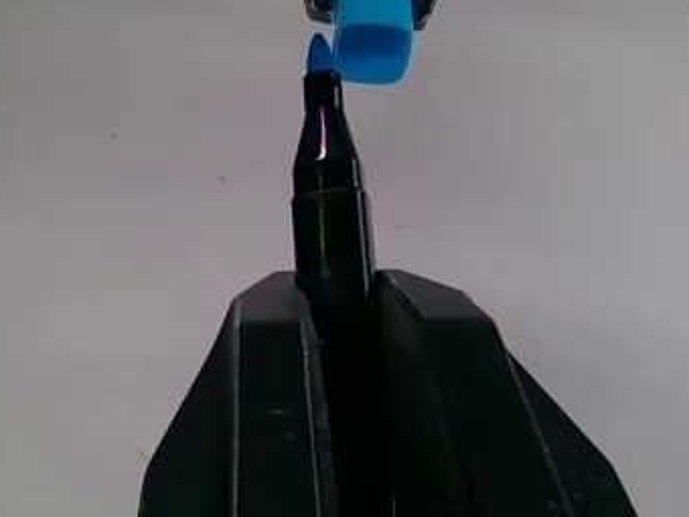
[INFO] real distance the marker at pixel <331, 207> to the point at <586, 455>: 0.04 m
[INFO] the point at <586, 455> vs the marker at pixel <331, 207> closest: The point at <586, 455>
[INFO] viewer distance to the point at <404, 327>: 0.08 m
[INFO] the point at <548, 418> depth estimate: 0.07 m
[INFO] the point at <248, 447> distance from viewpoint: 0.06 m
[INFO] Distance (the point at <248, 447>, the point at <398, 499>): 0.02 m
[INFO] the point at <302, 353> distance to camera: 0.07 m
